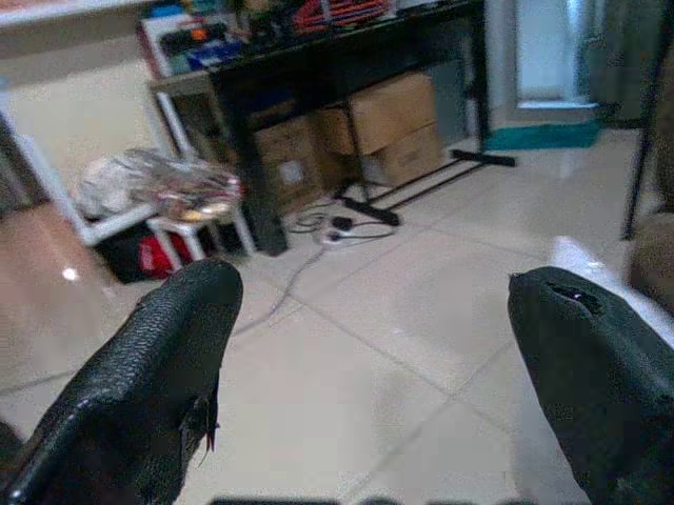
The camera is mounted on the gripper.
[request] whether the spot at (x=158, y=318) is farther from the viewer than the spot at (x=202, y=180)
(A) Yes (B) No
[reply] (B) No
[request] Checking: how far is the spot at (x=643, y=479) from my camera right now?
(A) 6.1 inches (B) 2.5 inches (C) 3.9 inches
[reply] (B) 2.5 inches
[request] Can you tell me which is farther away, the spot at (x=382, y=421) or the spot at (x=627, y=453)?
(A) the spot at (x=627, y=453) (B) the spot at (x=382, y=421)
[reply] (B) the spot at (x=382, y=421)
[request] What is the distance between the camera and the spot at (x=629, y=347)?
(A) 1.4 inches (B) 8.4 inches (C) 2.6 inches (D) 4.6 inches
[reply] (C) 2.6 inches
